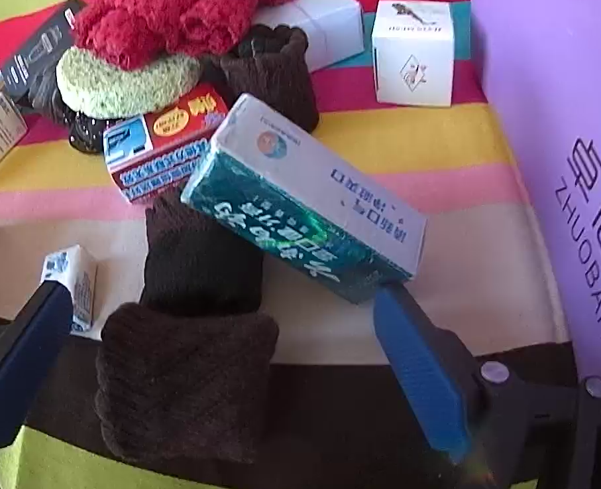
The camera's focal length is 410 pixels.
Q1. how far past the dark brown knitted sock located at <187, 380> is the green round sponge located at <128, 81>, depth-wise
Use cm. Round it. Tell me briefly.
A1. The gap is 6 cm.

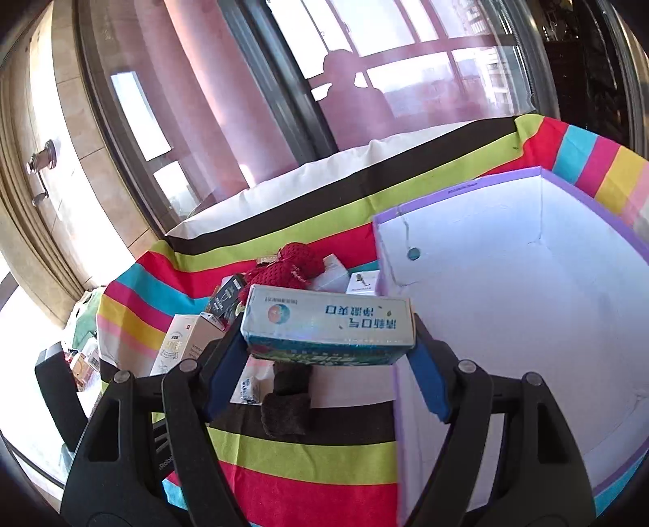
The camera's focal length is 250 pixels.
Q2. how far past the teal toothpaste box located at <328, 324> is the open purple bin located at <506, 316>, depth-wise
Use cm. Round it. Tell me briefly.
A2. The gap is 12 cm.

